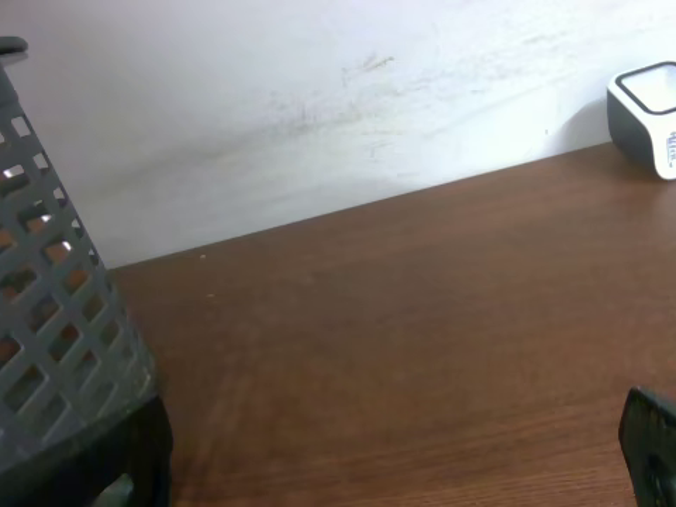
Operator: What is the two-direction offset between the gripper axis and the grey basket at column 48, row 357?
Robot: left: 19.9cm, down: 9.4cm
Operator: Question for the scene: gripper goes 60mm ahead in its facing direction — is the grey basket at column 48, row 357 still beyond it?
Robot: yes
